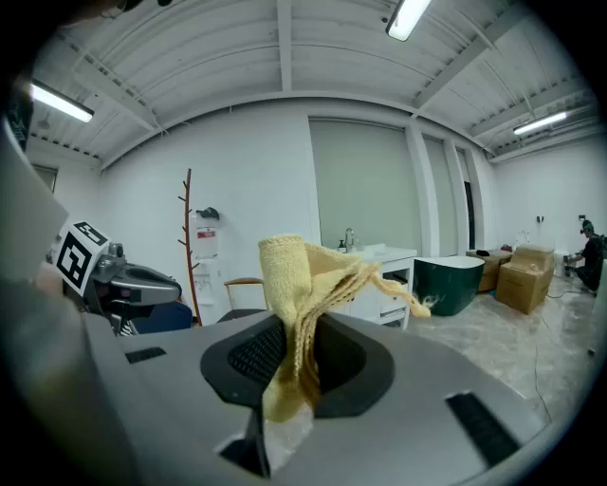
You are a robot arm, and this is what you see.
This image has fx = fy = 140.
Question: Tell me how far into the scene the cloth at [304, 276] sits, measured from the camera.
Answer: 0.10 meters

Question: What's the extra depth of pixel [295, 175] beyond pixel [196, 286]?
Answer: 0.33 meters

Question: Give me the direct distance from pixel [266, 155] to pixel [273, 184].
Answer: 0.38 meters

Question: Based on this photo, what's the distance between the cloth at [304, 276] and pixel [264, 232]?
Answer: 1.46 meters

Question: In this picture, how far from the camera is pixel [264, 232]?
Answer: 1.48 meters

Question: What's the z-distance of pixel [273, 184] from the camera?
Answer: 1.48 meters

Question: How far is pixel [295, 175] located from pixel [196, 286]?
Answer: 1.54 meters

